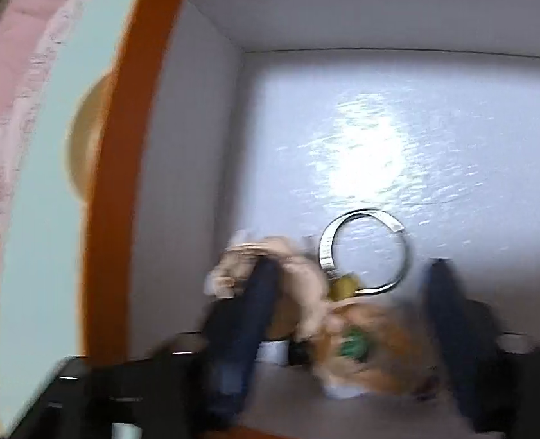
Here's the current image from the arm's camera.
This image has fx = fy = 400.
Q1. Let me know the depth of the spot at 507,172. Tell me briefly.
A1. The spot at 507,172 is at a depth of 4.4 in.

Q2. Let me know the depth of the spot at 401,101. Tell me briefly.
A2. The spot at 401,101 is at a depth of 4.9 in.

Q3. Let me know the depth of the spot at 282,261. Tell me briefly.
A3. The spot at 282,261 is at a depth of 4.7 in.

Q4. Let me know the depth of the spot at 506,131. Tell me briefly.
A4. The spot at 506,131 is at a depth of 4.4 in.

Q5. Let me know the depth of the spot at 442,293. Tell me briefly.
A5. The spot at 442,293 is at a depth of 3.7 in.

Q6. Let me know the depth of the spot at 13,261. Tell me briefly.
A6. The spot at 13,261 is at a depth of 8.1 in.

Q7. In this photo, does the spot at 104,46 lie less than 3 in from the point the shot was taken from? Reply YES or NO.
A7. NO

